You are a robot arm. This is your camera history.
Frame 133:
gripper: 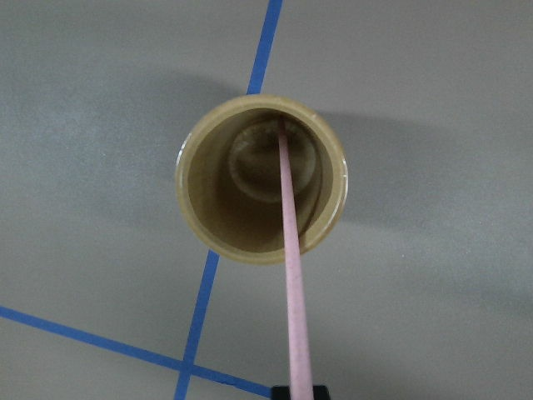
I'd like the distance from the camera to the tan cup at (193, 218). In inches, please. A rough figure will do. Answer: about 7 inches
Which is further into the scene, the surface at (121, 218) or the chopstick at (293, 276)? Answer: the surface at (121, 218)
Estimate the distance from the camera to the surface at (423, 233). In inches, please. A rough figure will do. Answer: about 12 inches
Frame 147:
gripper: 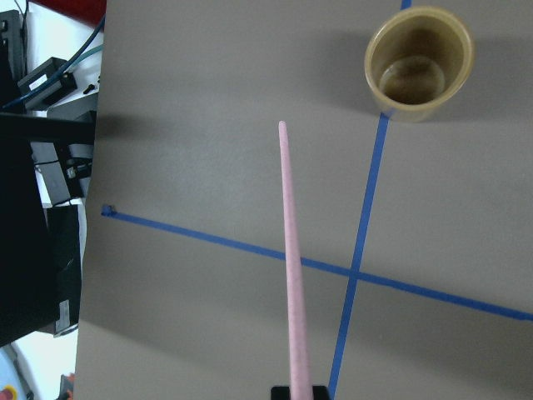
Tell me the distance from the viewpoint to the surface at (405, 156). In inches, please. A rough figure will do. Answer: about 17 inches
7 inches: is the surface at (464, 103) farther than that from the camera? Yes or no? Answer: yes
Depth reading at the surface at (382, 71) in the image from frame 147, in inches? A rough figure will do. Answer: about 17 inches
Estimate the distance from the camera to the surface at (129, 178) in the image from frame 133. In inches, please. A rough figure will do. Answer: about 13 inches
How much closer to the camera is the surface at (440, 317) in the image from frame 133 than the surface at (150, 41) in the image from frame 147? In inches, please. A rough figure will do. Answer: 8 inches
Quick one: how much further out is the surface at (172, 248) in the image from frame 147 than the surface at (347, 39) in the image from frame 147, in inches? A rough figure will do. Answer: about 4 inches
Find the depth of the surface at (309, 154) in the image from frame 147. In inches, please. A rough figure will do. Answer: about 18 inches
